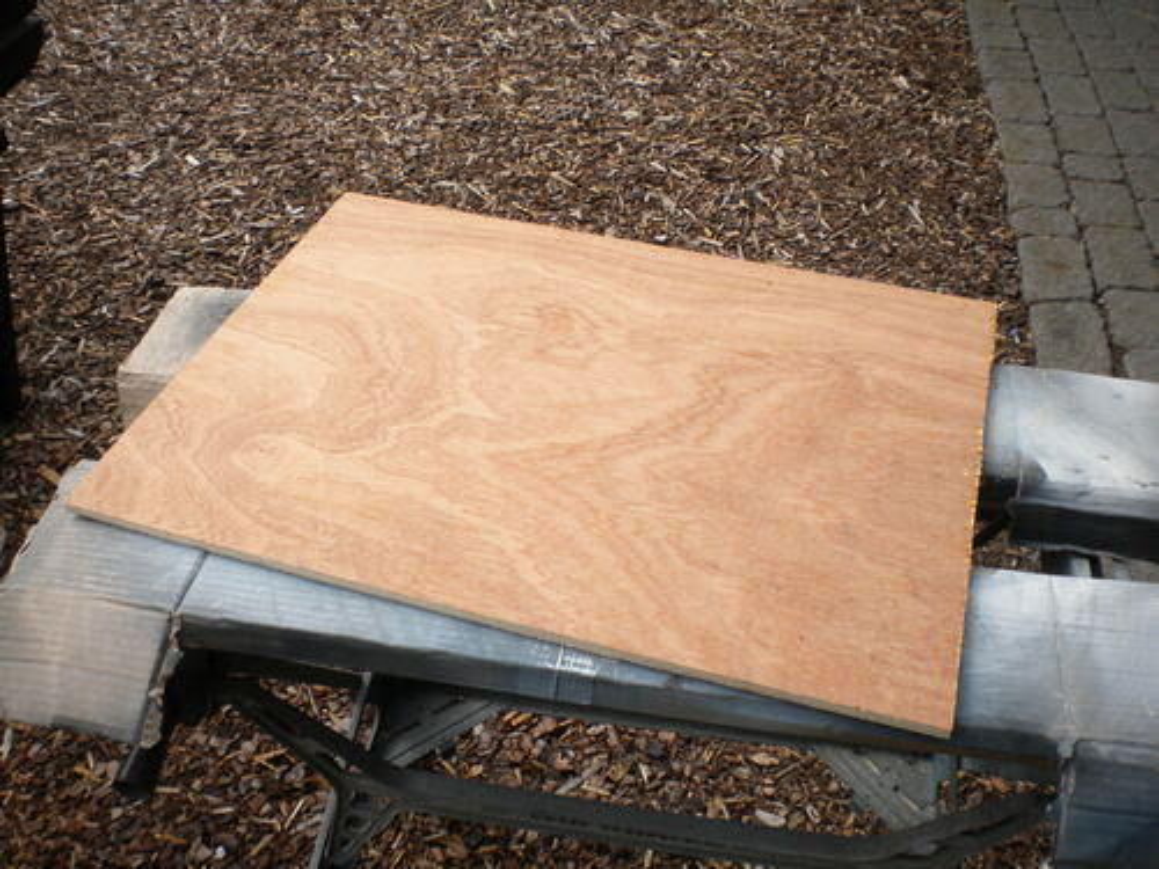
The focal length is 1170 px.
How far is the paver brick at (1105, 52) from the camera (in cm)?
341.9
